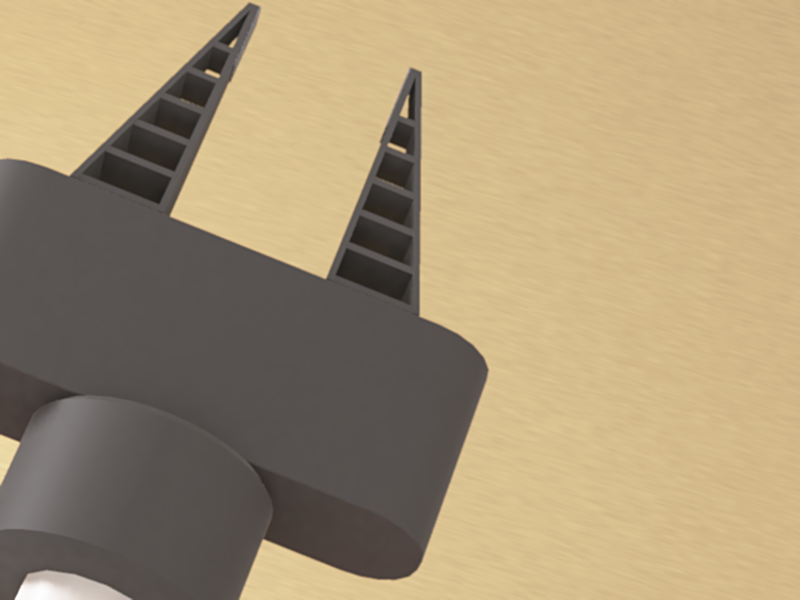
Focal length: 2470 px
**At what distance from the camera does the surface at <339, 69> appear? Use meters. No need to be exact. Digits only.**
2.0

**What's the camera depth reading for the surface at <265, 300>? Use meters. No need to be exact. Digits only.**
0.7

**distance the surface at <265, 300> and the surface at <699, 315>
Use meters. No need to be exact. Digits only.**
1.2

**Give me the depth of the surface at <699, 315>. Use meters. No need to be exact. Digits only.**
1.9

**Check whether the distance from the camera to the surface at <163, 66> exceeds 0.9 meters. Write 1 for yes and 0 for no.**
1

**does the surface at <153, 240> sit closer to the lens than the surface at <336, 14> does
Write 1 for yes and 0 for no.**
1

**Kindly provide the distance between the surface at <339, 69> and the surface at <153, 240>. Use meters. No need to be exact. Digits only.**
1.3

